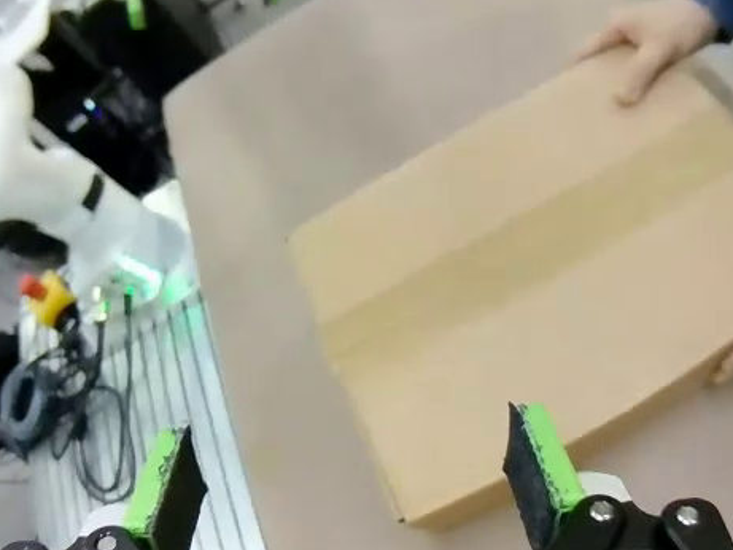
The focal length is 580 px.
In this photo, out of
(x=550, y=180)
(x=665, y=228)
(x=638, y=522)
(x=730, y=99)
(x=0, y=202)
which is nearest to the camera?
(x=638, y=522)

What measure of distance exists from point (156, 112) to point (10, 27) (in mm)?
609

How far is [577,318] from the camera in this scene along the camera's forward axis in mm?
344

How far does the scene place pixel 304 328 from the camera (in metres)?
0.548

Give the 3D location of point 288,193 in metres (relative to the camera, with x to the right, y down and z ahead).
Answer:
(-0.085, -0.091, 0.631)

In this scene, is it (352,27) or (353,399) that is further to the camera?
(352,27)

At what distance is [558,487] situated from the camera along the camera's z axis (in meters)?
0.106

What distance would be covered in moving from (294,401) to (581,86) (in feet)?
1.204

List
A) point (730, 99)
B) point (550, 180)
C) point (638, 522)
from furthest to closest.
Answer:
point (730, 99) → point (550, 180) → point (638, 522)

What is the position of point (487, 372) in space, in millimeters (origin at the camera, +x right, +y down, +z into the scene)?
(76, 60, 352)

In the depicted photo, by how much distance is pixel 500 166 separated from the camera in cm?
41.9

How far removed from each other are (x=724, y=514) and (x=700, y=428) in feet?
0.225

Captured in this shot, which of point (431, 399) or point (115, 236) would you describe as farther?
point (115, 236)

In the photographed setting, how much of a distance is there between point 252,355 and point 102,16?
134.2 cm

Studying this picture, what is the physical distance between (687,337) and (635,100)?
0.188 m

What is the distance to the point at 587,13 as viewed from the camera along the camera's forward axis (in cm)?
59.0

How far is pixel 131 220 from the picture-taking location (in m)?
0.754

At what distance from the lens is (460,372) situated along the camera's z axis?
36.0 cm

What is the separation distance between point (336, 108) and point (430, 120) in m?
0.123

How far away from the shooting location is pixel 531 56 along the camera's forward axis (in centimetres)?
59.1

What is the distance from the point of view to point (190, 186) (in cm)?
69.6

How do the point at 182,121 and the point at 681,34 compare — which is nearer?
the point at 681,34

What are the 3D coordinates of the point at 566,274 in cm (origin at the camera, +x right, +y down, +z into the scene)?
(13.1, -0.1, 36.2)
